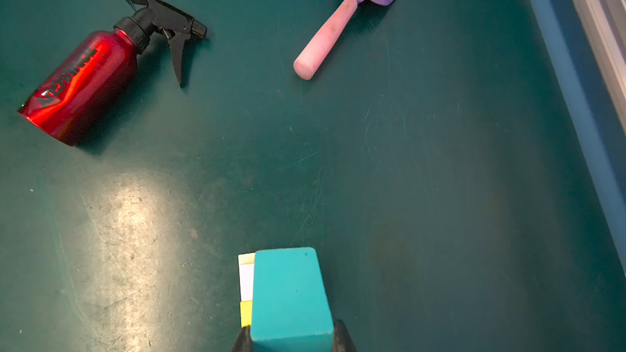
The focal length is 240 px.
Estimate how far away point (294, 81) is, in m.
0.289
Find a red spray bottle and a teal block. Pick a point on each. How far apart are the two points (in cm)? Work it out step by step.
Red spray bottle: at (80, 89), depth ≈ 23.0 cm
Teal block: at (292, 328), depth ≈ 8.5 cm
Difference in the image plane ≈ 24.0 cm
Depth difference = 23.0 - 8.5 = 14.5 cm
Total distance = √(difference in the image plane² + depth difference²) = √(24.0² + 14.5²) = 28.0 cm
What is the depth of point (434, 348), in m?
0.241
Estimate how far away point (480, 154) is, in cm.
28.5
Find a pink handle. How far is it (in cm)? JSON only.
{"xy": [306, 64], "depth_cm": 26.7}
